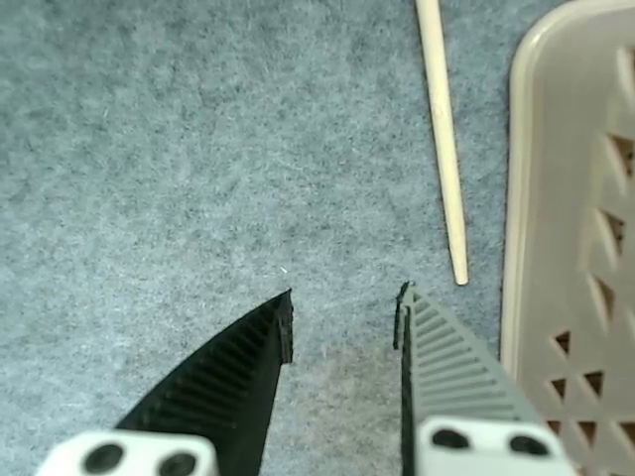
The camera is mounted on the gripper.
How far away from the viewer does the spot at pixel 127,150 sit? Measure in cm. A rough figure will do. 14 cm
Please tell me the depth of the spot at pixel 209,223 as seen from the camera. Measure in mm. 147 mm
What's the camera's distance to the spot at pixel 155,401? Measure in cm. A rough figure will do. 9 cm
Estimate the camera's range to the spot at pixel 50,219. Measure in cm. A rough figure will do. 15 cm
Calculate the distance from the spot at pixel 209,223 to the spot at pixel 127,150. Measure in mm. 33 mm
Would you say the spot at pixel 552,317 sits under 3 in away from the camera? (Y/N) N
